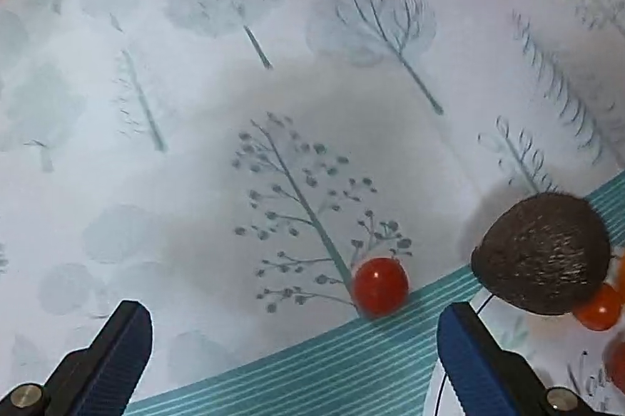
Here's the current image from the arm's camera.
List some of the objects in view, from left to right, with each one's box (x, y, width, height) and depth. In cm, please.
- red cherry tomato: [352, 257, 57, 61]; 19.3 cm
- dark brown avocado: [470, 192, 141, 124]; 16.5 cm
- red cherry tomato: [573, 284, 50, 47]; 18.0 cm

